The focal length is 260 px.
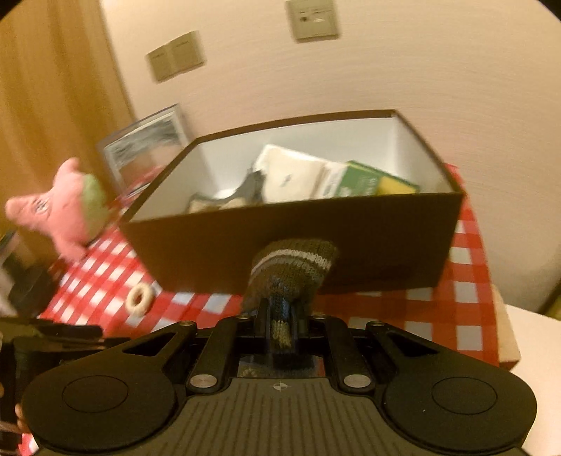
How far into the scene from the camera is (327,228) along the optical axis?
210 mm

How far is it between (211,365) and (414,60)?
499 millimetres

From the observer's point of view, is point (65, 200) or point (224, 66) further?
point (224, 66)

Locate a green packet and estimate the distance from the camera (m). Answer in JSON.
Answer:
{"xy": [365, 182], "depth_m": 0.281}

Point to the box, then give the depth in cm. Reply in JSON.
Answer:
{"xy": [351, 246], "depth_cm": 21.9}

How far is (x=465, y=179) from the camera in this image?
0.424m

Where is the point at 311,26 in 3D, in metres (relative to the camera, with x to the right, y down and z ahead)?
(0.057, -0.383, 0.344)

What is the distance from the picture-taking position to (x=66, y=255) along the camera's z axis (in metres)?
0.411

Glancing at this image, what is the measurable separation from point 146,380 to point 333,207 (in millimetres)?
172

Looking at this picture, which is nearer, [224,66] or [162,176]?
[162,176]

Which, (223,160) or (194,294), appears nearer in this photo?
(194,294)

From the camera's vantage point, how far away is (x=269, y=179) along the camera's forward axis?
14.67 inches

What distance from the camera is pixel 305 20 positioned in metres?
0.339

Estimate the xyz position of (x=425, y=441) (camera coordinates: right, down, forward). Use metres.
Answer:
(0.028, 0.038, 0.034)

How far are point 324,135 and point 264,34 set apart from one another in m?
0.248

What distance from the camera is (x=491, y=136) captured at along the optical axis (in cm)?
34.4

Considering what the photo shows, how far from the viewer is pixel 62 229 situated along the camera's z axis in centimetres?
39.6

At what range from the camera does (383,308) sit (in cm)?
24.3

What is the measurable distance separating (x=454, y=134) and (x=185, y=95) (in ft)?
1.960

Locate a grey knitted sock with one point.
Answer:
(293, 267)
